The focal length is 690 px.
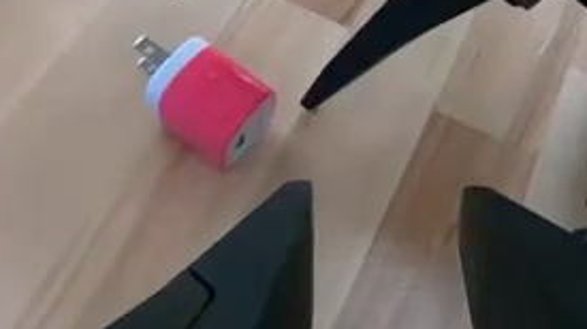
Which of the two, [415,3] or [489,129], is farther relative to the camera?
[489,129]

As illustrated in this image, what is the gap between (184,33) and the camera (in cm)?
28.1

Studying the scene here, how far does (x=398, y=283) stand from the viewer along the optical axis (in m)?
0.242

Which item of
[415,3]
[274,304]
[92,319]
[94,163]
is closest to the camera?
[274,304]

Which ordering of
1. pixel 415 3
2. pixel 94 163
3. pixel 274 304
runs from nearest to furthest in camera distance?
pixel 274 304 < pixel 415 3 < pixel 94 163

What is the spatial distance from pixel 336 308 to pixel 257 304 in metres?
0.171

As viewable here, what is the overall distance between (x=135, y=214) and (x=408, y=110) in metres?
0.111

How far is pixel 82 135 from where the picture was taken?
0.257 m

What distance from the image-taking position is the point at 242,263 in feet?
0.258

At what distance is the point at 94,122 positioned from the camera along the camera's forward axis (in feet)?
0.853

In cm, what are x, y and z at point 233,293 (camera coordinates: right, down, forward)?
(-0.6, 1.3, 7.2)

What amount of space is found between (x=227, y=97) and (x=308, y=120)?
0.044 m

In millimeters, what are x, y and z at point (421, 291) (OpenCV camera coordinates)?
(44, 43, 241)

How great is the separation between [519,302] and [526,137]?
0.667 ft

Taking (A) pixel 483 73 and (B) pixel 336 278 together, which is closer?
(B) pixel 336 278

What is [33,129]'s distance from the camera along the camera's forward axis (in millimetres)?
256

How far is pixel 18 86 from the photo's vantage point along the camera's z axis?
10.37 inches

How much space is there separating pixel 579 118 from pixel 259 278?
23.9cm

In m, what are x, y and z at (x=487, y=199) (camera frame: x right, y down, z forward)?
(0.028, 0.005, 0.098)

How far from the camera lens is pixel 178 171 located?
254mm

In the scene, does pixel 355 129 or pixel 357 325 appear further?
pixel 355 129

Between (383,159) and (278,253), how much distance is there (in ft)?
0.609

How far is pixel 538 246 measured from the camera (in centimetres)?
8.2
